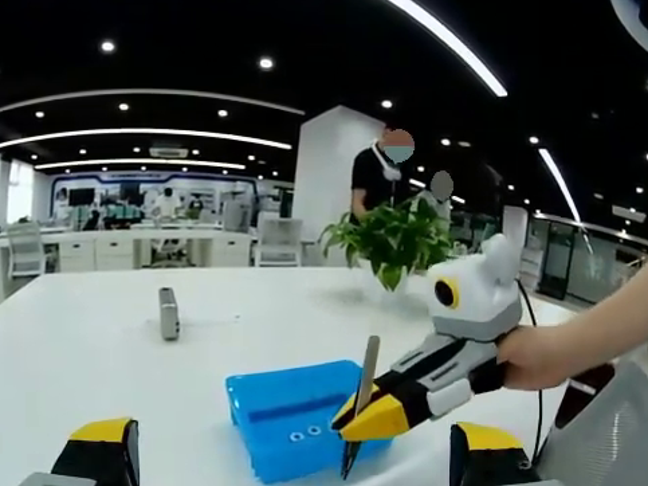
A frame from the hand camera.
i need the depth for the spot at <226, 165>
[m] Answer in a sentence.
The distance between the lens and the spot at <226, 165> is 5.01 meters.
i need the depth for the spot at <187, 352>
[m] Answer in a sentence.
The distance between the lens and the spot at <187, 352> is 0.39 meters.
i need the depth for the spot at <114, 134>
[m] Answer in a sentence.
The distance between the lens and the spot at <114, 134> is 3.96 meters.
